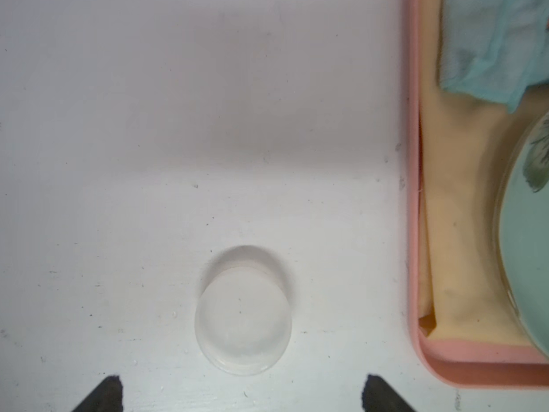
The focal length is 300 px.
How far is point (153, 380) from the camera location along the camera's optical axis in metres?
0.20

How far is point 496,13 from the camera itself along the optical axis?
225 mm

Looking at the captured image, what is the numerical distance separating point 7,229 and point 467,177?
325 mm

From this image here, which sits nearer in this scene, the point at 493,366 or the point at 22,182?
the point at 22,182

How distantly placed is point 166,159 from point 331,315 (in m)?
0.16

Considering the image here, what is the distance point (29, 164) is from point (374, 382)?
246mm

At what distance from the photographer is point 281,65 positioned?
0.23 m

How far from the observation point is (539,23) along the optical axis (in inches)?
9.10

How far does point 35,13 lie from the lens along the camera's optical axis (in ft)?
0.68

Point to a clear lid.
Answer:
(244, 311)

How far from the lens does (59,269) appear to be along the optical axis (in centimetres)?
19.5

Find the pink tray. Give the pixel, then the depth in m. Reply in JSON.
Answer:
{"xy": [459, 362], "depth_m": 0.223}

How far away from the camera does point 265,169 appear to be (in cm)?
22.1

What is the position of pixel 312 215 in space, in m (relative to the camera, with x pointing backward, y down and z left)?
(-0.222, 0.007, -0.026)

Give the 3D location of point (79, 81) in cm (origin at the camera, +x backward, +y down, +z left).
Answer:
(-20.8, -8.5, 14.4)

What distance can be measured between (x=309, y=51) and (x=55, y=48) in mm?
188

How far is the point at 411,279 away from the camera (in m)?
0.22

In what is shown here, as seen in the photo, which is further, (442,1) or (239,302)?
(442,1)
